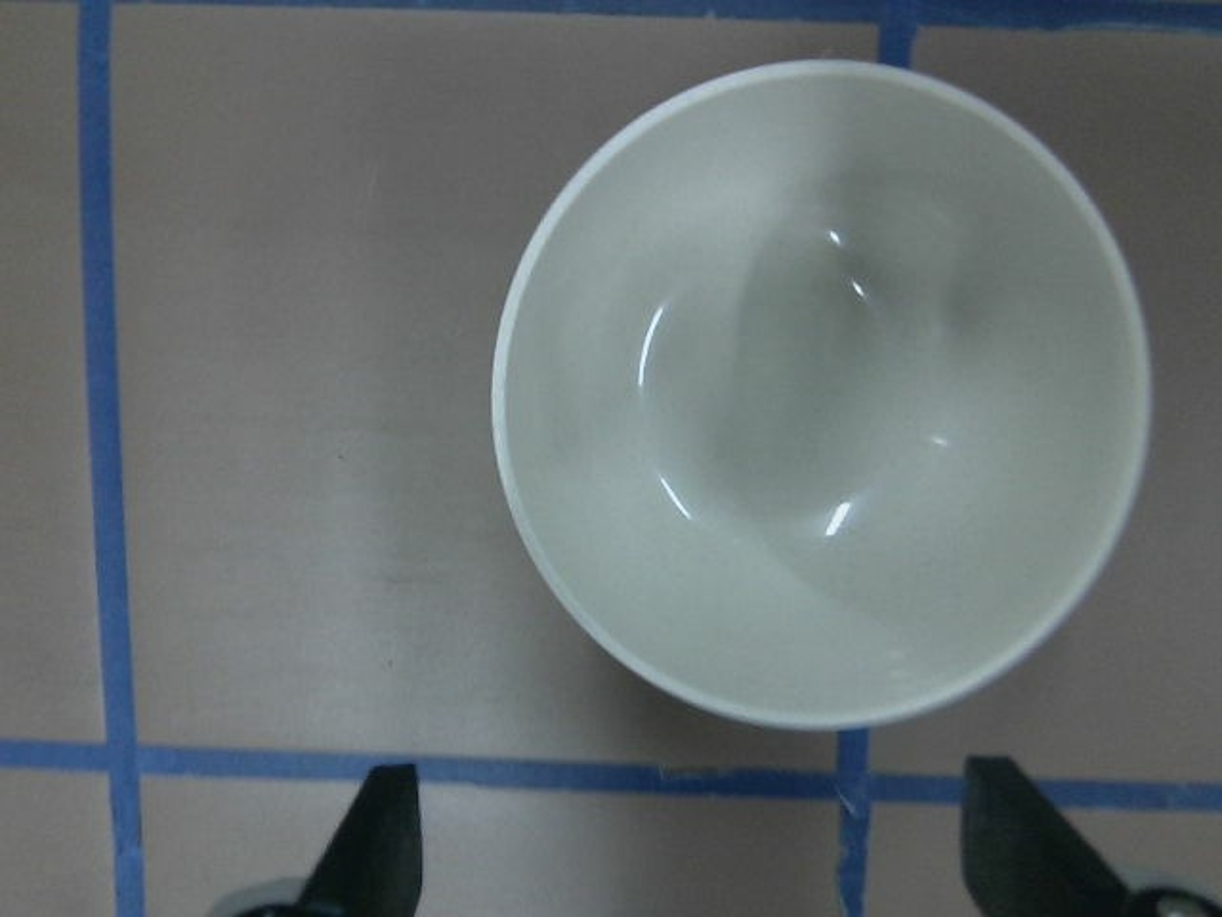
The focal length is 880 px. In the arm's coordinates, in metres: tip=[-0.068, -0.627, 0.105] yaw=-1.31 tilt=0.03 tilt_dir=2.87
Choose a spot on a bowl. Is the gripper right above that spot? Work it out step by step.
Bowl: at (821, 367)
Where the gripper would land: (671, 670)
Offset right in the image ≈ 0.049 m
Offset up in the image ≈ 0.071 m
Image right, in the arm's axes = (cos(yaw), sin(yaw)) = (cos(-1.31), sin(-1.31)) = (0.258, -0.966)
Image up, in the arm's axes = (-sin(yaw), cos(yaw)) = (0.966, 0.258)
Move = offset right × image right + offset up × image up = 0.049 × (0.258, -0.966) + 0.071 × (0.966, 0.258) = (0.081, -0.029) m
Target = tip + move = (-0.068, -0.627) + (0.081, -0.029) = (0.013, -0.656) m
Length of the move = √(0.081² + (-0.029)²) = 0.086 m
Lined up (within 0.02 m)? 0.086 ≥ 0.02, so no
